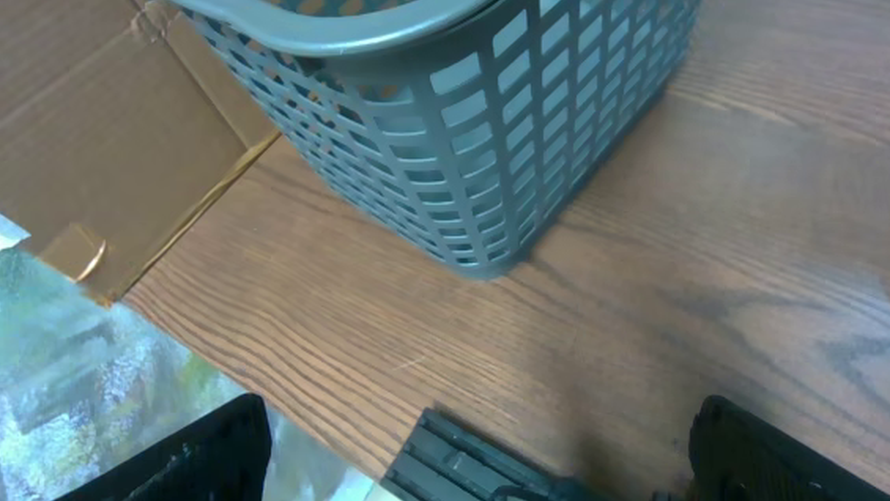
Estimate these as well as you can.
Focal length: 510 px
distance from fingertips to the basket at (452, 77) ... 6.9 inches
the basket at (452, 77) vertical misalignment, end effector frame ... 1.4 inches up
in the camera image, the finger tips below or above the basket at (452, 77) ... below
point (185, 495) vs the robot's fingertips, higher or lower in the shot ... lower
